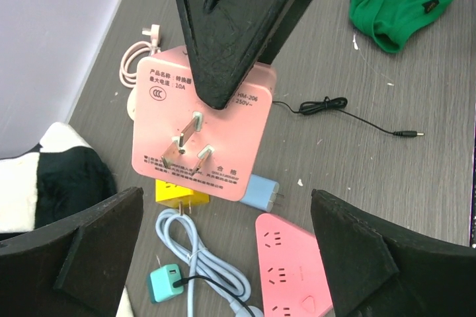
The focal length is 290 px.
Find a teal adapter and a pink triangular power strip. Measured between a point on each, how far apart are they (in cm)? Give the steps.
Teal adapter: pixel (166, 275), depth ≈ 38.0 cm
Pink triangular power strip: pixel (296, 295), depth ≈ 31.6 cm
Offset in the image plane ≈ 15.9 cm
Depth offset = 38.0 - 31.6 = 6.4 cm
Distance = √(offset in the image plane² + depth offset²) = √(15.9² + 6.4²) = 17.1 cm
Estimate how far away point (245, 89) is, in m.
0.11
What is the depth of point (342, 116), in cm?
40.1
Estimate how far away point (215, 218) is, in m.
0.42
